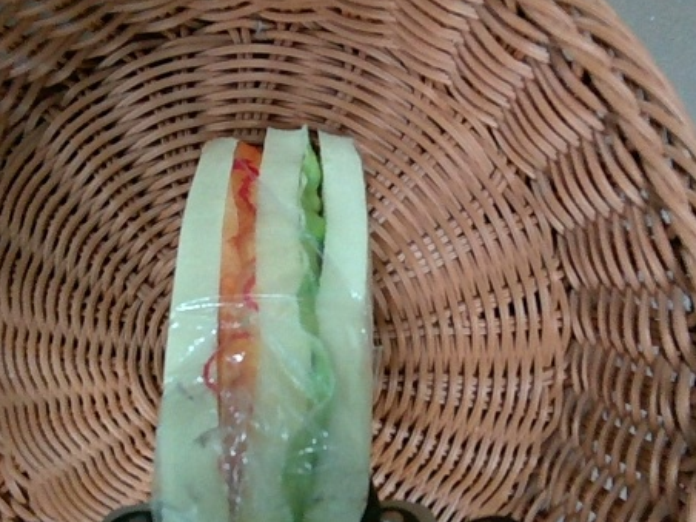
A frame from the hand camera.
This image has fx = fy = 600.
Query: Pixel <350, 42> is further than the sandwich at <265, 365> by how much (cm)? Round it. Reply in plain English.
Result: About 5 centimeters further away.
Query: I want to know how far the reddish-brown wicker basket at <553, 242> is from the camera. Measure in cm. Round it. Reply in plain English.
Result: It's 19 centimeters away.
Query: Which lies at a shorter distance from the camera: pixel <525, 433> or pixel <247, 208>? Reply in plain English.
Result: It's pixel <247, 208>.
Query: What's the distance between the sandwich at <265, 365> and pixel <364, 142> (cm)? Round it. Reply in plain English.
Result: That's roughly 9 centimeters.
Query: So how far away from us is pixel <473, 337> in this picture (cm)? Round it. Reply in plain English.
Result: Pixel <473, 337> sits about 20 centimeters away.
